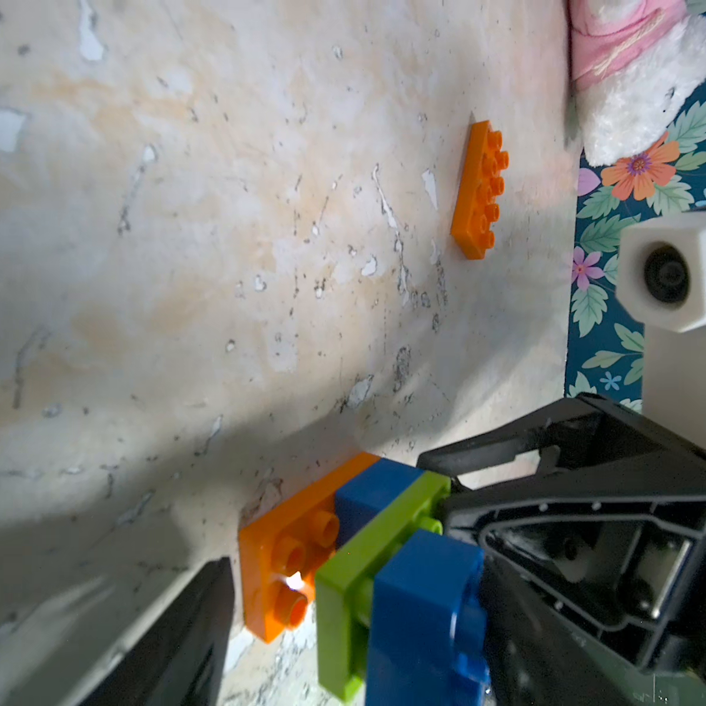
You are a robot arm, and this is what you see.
### is the blue brick at x=425, y=665 left of the jaws
Return a boolean.
false

### Where's the orange oblong brick at x=287, y=542 relative to the claw, left or right?
Left, as far as I can tell.

### wrist view, how much up or down to line the jaws with the blue brick at x=425, y=665, in centimeters?
About 0.2 centimeters down.

### Along the direction of approach, how far does the orange oblong brick at x=287, y=542 lie ahead of the tips, in centimeters?
It's 1.3 centimeters.

